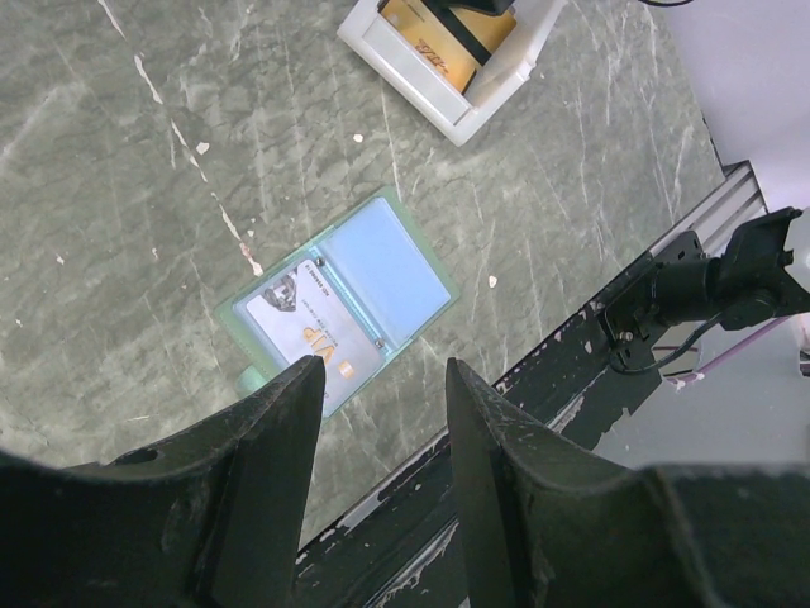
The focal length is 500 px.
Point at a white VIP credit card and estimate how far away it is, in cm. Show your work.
Location: (299, 310)
Edge pixels: (275, 280), (356, 388)
Size in pixels = √((356 - 275)² + (388 - 280)²) = 135 px
Actual size ≈ 9.1 cm
Distance from the camera = focal length × actual size / size in pixels = 500 × 9.1 / 135 = 33.7 cm
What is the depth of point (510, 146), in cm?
44.8
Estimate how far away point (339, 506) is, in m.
0.337
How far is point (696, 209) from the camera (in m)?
0.599
